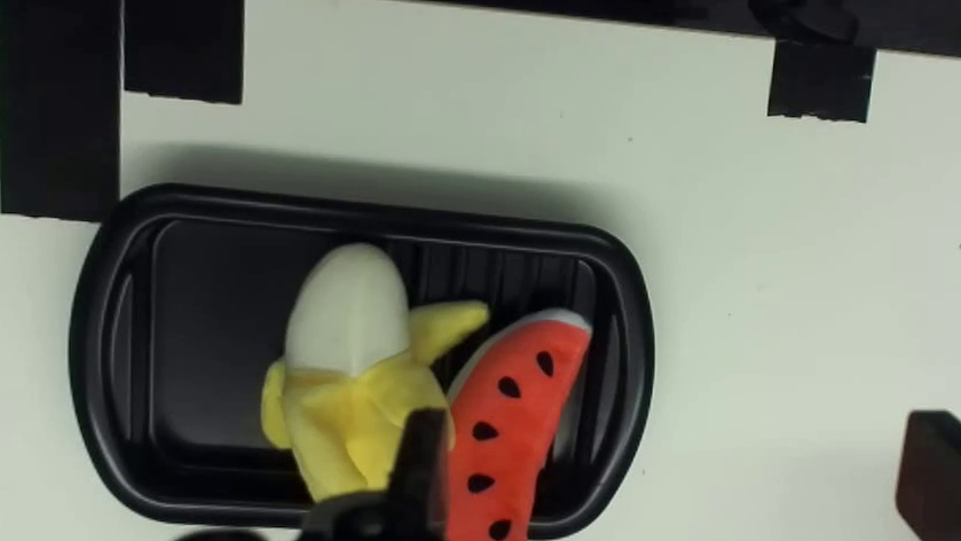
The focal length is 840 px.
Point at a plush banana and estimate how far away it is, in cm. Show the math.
Pixel: (349, 378)
Endpoints: (309, 492), (403, 283)
Size in pixels = √((403 - 309)² + (492 - 283)²) = 229 px
Actual size ≈ 9.5 cm
Depth = focal length · actual size / size in pixels = 840 · 9.5 / 229 = 34.8 cm
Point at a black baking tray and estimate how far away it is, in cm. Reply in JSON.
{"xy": [202, 256], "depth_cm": 37.8}
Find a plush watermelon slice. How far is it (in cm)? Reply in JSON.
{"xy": [512, 384], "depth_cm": 36.5}
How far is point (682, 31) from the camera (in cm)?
38.0
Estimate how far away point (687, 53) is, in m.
0.38
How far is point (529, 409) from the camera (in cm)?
36.5
